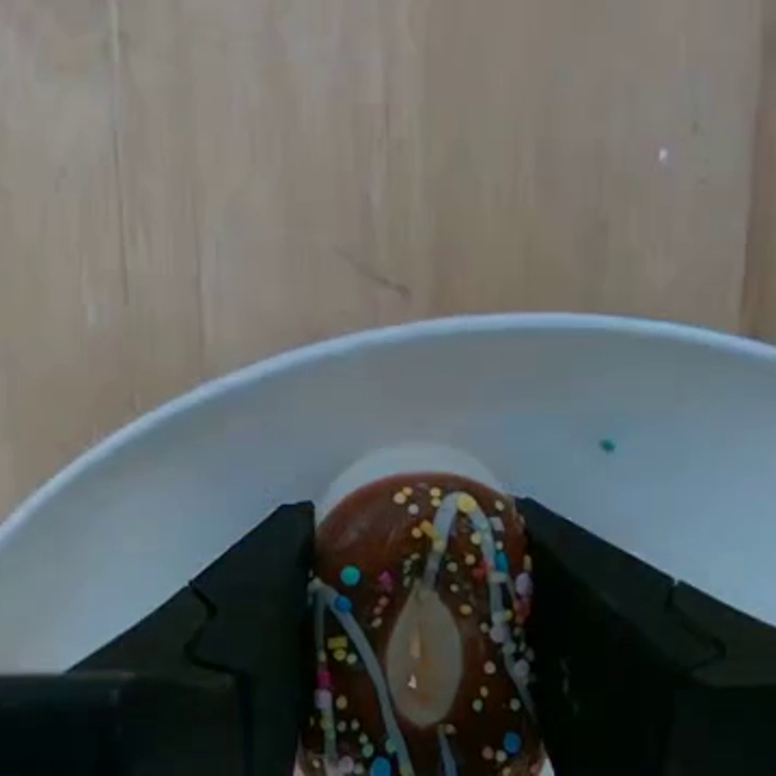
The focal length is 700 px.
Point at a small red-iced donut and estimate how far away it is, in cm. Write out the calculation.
Location: (423, 710)
Edges: (313, 612), (527, 612)
Span in the image = 527 − 313 = 214 px
Actual span ≈ 2.6 cm
Distance = focal length × actual span / span in the image = 700 × 2.6 / 214 = 8.5 cm
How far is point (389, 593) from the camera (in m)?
0.085
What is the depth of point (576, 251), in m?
0.102
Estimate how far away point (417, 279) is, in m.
0.104
